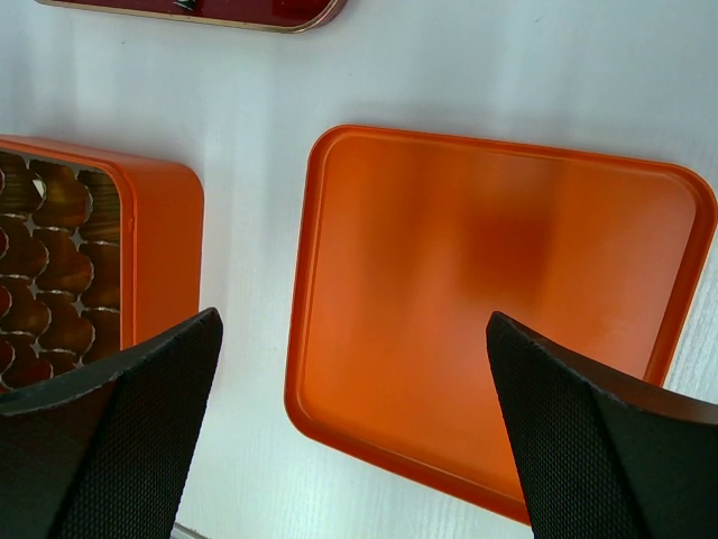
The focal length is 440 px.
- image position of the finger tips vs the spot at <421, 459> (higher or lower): higher
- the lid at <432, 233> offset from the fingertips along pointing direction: 77 millimeters
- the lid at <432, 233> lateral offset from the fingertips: right: 39 millimeters
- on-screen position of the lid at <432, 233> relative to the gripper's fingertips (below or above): above
